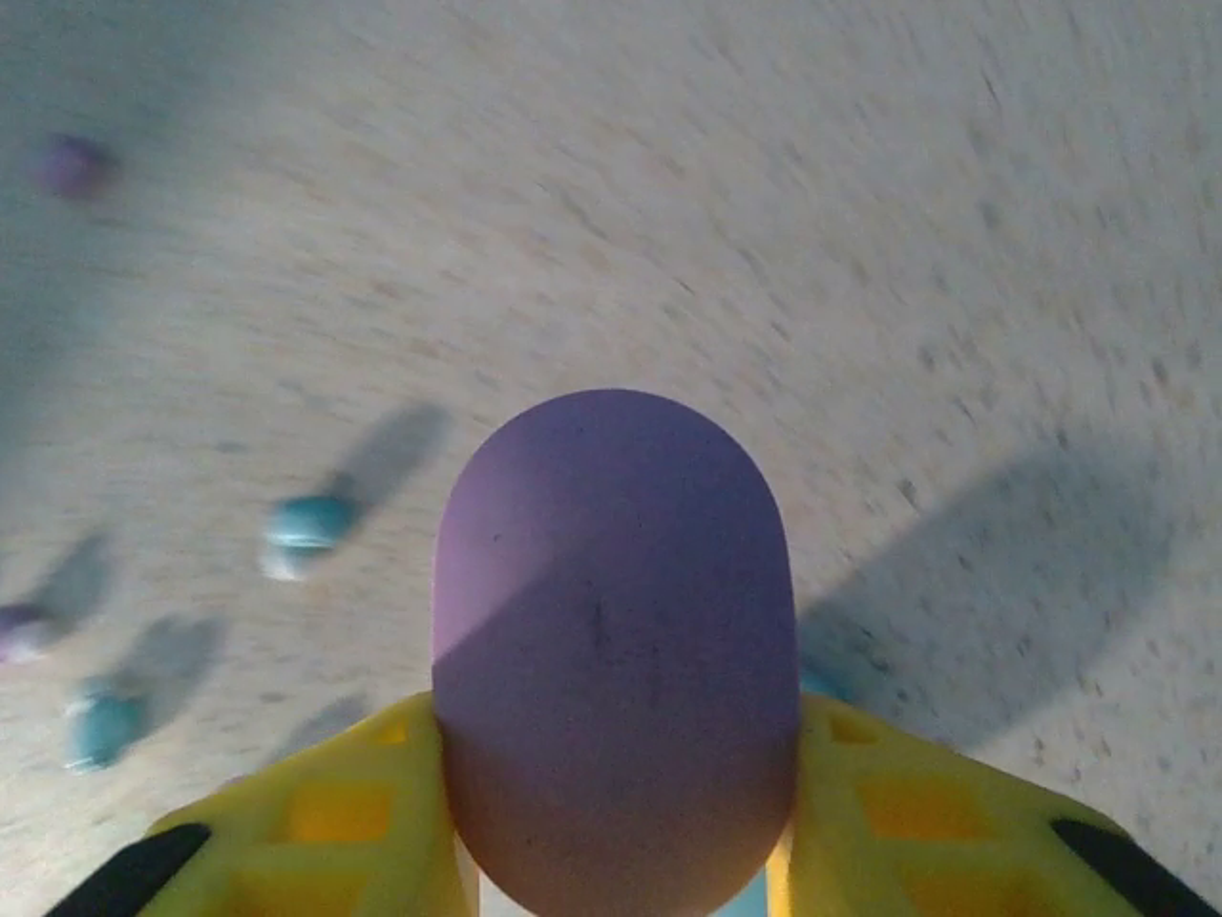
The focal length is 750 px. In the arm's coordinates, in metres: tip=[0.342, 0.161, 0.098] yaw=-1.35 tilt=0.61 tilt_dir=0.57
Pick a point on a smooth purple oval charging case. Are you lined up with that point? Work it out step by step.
Smooth purple oval charging case: at (611, 631)
Where the gripper would land if lowered straight down: (624, 743)
Gap right in the image ≈ 0.004 m
Gap up in the image ≈ 0.016 m
Image right, in the arm's axes = (cos(yaw), sin(yaw)) = (cos(-1.35), sin(-1.35)) = (0.219, -0.976)
Image up, in the arm's axes = (-sin(yaw), cos(yaw)) = (0.976, 0.219)
Move = gap right × image right + gap up × image up = 0.004 × (0.219, -0.976) + 0.016 × (0.976, 0.219) = (0.016, 0.000) m
Target = tip + move = (0.342, 0.161) + (0.016, 0.000) = (0.358, 0.161) m
Distance to move = √(0.016² + 0.000²) = 0.016 m
Lined up (within 0.02 m)? 0.016 < 0.02, so yes
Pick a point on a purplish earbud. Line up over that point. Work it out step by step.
Purplish earbud: at (77, 165)
Where the gripper would land if lowered straight down: (624, 743)
Gap right in the image ≈ -0.203 m
Gap up in the image ≈ 0.152 m
Image right, in the arm's axes = (cos(yaw), sin(yaw)) = (cos(-1.35), sin(-1.35)) = (0.219, -0.976)
Image up, in the arm's axes = (-sin(yaw), cos(yaw)) = (0.976, 0.219)
Move = gap right × image right + gap up × image up = -0.203 × (0.219, -0.976) + 0.152 × (0.976, 0.219) = (0.104, 0.231) m
Target = tip + move = (0.342, 0.161) + (0.104, 0.231) = (0.446, 0.392) m
Distance to move = √(0.104² + 0.231²) = 0.253 m
Lined up before moving (within 0.02 m)? 0.253 ≥ 0.02, so no
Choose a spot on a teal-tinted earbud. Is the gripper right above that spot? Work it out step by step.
Teal-tinted earbud: at (308, 526)
Where the gripper would land if lowered straight down: (624, 743)
Gap right in the image ≈ -0.106 m
Gap up in the image ≈ 0.032 m
Image right, in the arm's axes = (cos(yaw), sin(yaw)) = (cos(-1.35), sin(-1.35)) = (0.219, -0.976)
Image up, in the arm's axes = (-sin(yaw), cos(yaw)) = (0.976, 0.219)
Move = gap right × image right + gap up × image up = -0.106 × (0.219, -0.976) + 0.032 × (0.976, 0.219) = (0.008, 0.110) m
Target = tip + move = (0.342, 0.161) + (0.008, 0.110) = (0.350, 0.271) m
Distance to move = √(0.008² + 0.110²) = 0.110 m
Lined up (within 0.02 m)? 0.110 ≥ 0.02, so no
